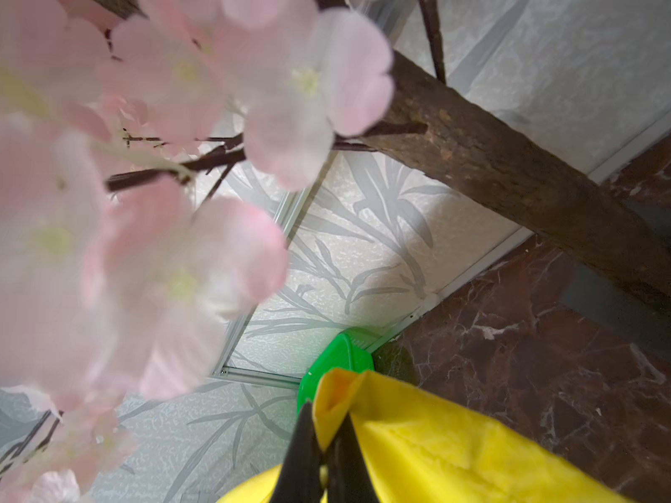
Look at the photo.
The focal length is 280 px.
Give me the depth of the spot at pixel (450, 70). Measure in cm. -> 34.6 cm from the camera.
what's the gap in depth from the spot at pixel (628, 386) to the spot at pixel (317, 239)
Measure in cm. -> 20.6 cm.
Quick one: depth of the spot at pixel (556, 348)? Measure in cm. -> 40.8 cm.
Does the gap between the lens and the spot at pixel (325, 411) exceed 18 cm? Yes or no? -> no
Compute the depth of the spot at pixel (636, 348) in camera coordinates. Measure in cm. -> Depth: 33.7 cm.
